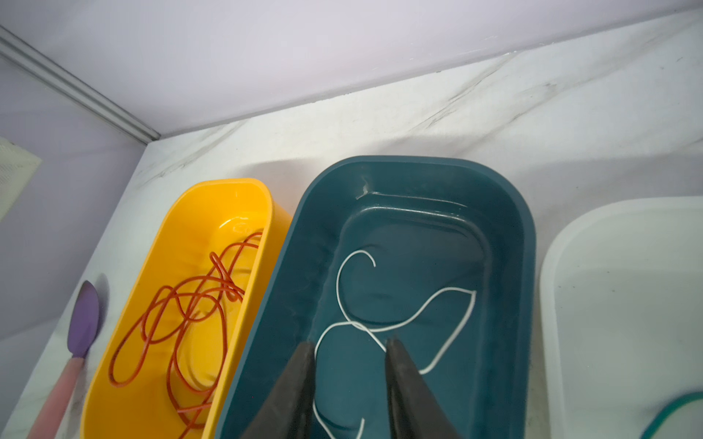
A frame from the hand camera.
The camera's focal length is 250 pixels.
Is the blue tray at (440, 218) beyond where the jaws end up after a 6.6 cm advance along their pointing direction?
Yes.
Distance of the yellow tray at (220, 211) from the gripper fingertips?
The gap is 10.9 in.
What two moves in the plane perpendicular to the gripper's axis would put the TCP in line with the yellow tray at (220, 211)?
It's 6.2 in left and 2.1 in down.
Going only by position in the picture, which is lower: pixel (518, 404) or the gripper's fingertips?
In the picture, pixel (518, 404) appears lower than the gripper's fingertips.
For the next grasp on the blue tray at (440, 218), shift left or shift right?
Right, that's it.
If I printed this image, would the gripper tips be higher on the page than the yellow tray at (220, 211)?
No.
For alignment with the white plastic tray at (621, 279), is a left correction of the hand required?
No.
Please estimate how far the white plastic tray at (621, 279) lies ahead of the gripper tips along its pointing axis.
About 2.3 in.
